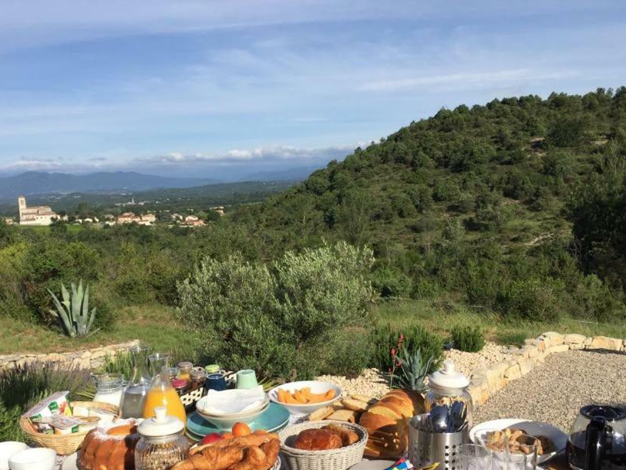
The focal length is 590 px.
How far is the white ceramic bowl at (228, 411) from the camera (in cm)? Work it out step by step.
Opposite edges: (196, 411), (269, 398)
Physical size: about 26.1 cm
Size in pixels = sqrt((269 - 196)^2 + (411 - 398)^2) = 74 px
Depth = focal length * physical size / size in pixels = 590 * 26.1 / 74 = 208.1 cm
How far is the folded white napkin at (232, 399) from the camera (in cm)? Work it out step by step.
Opposite edges: (196, 405), (267, 399)
Physical size: about 26.5 cm
Size in pixels = sqrt((267 - 196)^2 + (405 - 399)^2) = 71 px
Depth = focal length * physical size / size in pixels = 590 * 26.5 / 71 = 220.2 cm
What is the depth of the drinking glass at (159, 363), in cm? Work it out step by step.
Opposite edges: (156, 352), (156, 376)
Physical size: about 10.0 cm
Size in pixels = 376 - 352 = 24 px
Depth = focal length * physical size / size in pixels = 590 * 10.0 / 24 = 245.8 cm
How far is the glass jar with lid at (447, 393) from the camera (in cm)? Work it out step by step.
Opposite edges: (446, 361), (470, 424)
Physical size: about 22.1 cm
Size in pixels = sqrt((470 - 446)^2 + (424 - 361)^2) = 67 px
Depth = focal length * physical size / size in pixels = 590 * 22.1 / 67 = 194.6 cm
